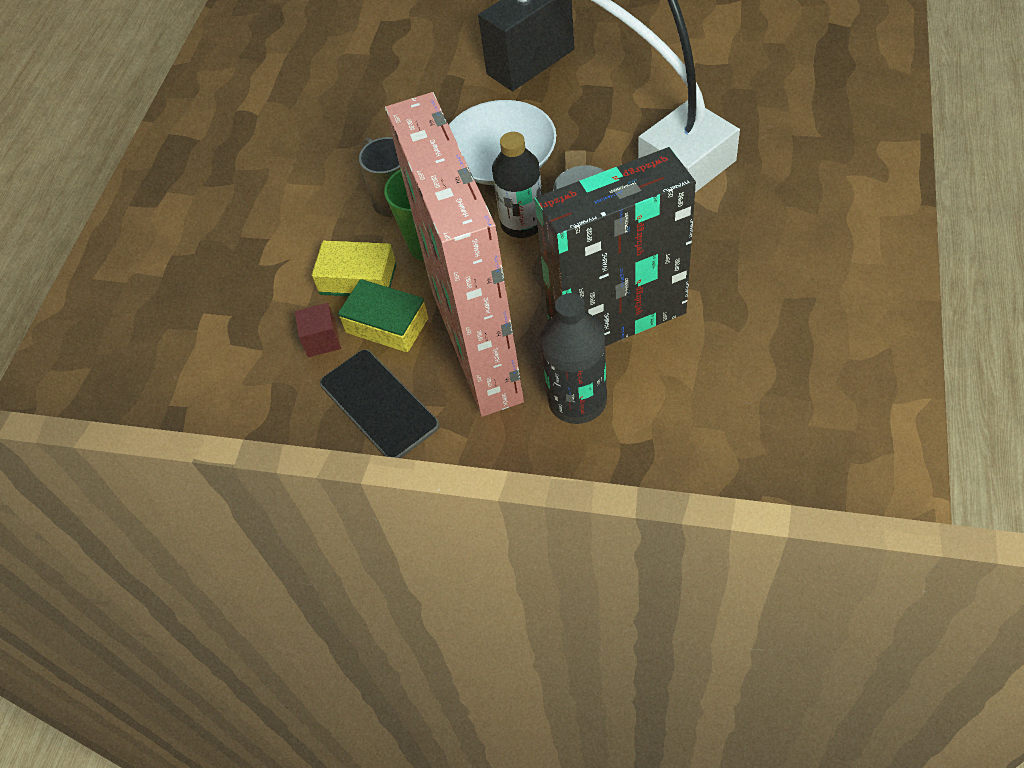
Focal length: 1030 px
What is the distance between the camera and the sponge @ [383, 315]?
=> 124.0 cm
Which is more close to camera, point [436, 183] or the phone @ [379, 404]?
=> Point [436, 183]
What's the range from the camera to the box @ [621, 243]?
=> 109.2 cm
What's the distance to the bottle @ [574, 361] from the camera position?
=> 107.4 cm
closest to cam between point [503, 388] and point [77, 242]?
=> Point [503, 388]
